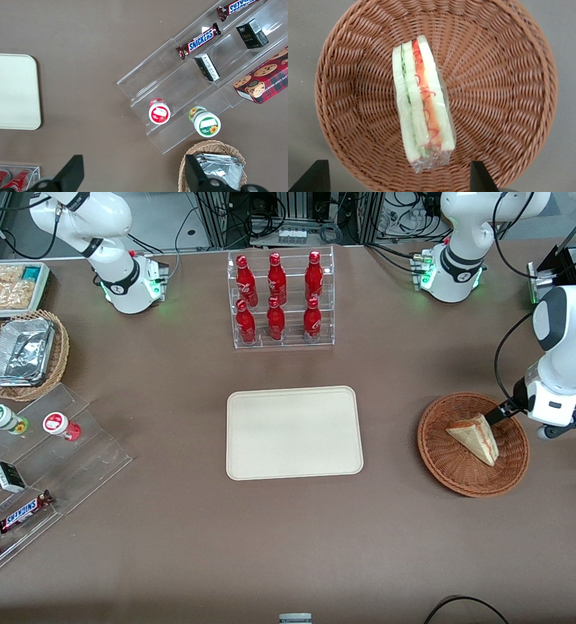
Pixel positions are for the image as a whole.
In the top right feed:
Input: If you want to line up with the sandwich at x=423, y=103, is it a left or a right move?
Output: Right.
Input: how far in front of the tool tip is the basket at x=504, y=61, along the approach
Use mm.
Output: ~167 mm.
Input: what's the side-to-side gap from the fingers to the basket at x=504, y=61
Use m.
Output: Right 0.126 m.
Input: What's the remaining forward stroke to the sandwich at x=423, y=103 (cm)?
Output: ~8.5 cm.
